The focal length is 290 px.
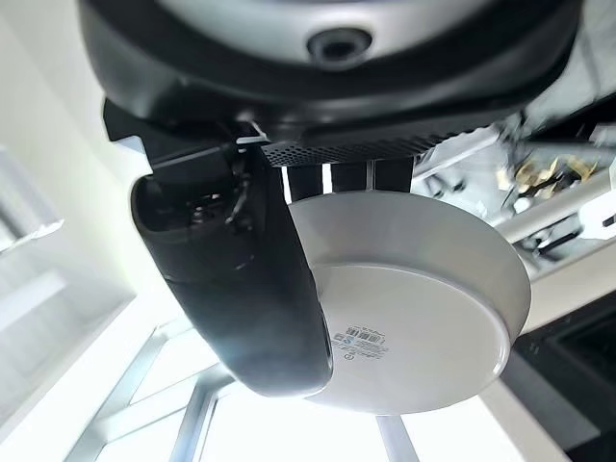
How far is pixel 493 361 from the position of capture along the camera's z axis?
5.18 inches

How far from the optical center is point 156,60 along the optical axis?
44 millimetres

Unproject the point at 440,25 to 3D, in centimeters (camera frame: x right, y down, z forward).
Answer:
(2.1, -3.4, 4.6)

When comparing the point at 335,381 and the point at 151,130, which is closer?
the point at 151,130

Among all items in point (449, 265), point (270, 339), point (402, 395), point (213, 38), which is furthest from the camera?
point (402, 395)

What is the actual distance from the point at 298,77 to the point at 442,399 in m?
0.17

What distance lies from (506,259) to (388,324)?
0.188ft

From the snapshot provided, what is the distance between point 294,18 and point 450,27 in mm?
26

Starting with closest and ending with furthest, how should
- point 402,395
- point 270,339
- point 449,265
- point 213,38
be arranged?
point 213,38 < point 270,339 < point 449,265 < point 402,395

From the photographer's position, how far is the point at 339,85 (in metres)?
0.05

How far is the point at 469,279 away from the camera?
0.349 feet

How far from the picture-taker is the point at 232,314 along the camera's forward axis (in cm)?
6.5

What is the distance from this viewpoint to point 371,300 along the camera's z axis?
0.10m

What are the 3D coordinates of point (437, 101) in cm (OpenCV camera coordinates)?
(2.5, -2.7, 5.6)

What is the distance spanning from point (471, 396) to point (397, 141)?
0.15 metres

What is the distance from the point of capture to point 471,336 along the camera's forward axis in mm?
120

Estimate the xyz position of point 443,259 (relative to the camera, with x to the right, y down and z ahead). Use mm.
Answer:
(49, 7, 105)

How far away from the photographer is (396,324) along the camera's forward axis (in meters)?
0.12

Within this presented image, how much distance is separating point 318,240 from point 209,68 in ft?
0.21

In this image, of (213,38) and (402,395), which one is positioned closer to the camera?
(213,38)

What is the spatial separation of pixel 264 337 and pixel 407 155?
0.07 metres

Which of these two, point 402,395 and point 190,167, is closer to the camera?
point 190,167

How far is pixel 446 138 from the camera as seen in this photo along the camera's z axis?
69 millimetres
